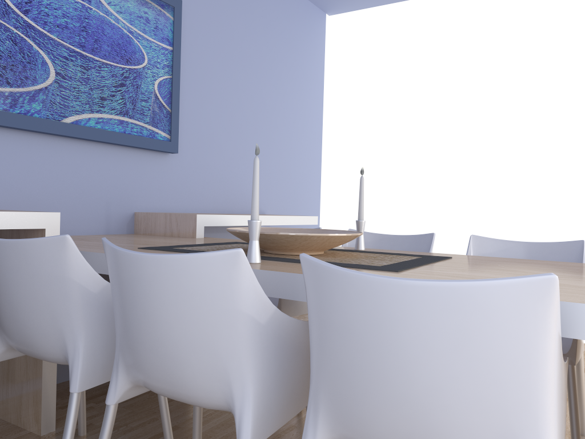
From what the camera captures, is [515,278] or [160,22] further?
[160,22]

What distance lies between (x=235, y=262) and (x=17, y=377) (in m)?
1.44

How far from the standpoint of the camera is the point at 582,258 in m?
1.98

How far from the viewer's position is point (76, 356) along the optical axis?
4.53ft

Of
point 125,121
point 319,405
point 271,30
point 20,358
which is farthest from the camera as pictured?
point 271,30

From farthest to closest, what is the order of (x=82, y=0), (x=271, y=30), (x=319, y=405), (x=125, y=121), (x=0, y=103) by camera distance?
(x=271, y=30) > (x=125, y=121) > (x=82, y=0) > (x=0, y=103) > (x=319, y=405)

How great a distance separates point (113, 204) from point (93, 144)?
1.09ft

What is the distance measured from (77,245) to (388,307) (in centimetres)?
146

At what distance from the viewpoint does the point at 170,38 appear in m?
2.92

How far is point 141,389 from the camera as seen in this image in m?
1.35

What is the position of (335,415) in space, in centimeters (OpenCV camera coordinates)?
(8, 37, 95)

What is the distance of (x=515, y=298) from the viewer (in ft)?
2.46

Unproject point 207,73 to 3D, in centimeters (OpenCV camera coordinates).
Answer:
(-56, -95, 330)

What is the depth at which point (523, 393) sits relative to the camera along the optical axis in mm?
775

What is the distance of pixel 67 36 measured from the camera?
93.2 inches

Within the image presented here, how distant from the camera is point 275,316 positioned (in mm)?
1146

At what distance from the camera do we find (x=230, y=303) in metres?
1.06

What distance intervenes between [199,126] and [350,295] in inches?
102

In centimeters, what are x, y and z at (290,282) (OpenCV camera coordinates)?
(0, 16, 126)

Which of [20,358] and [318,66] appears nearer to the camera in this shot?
[20,358]

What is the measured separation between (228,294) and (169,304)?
0.45 ft

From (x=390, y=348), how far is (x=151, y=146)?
229 centimetres
